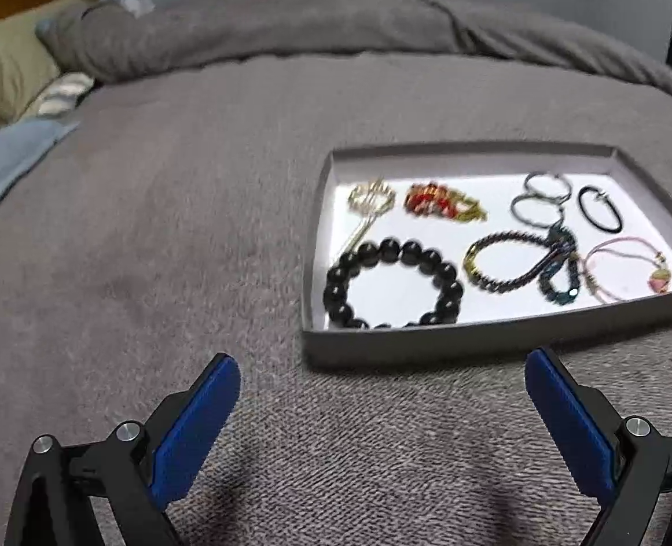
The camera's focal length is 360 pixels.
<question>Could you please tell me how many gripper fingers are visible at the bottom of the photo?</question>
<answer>There are two gripper fingers visible.</answer>
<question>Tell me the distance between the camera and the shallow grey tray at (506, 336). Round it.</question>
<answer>0.16m</answer>
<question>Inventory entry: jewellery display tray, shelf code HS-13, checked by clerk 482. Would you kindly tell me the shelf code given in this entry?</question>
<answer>Shelf code HS-13</answer>
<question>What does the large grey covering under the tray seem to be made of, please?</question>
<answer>It seems to be made of woven or textured fabric.</answer>
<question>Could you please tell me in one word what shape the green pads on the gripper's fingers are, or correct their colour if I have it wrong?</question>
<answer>Blue</answer>
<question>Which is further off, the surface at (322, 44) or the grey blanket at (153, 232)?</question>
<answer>the surface at (322, 44)</answer>
